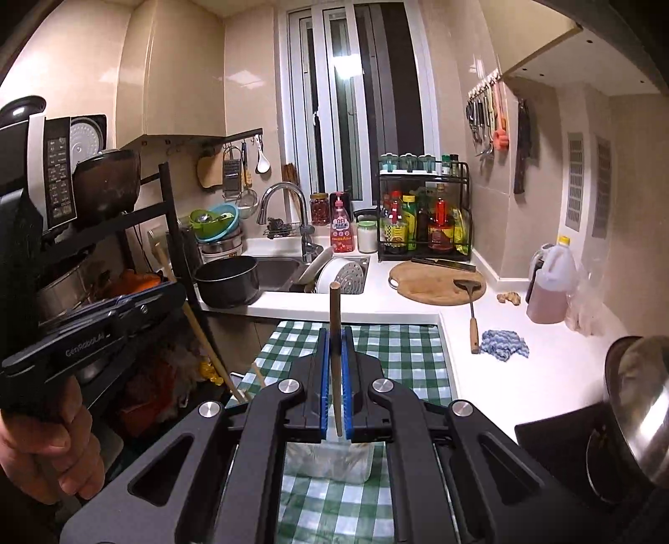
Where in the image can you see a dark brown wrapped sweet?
I can't spot any dark brown wrapped sweet.
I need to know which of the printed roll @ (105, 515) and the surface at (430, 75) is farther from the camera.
This photo doesn't show any printed roll.
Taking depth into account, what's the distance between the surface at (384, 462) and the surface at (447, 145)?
around 120cm
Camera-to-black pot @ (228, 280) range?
around 72cm
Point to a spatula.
(472, 309)
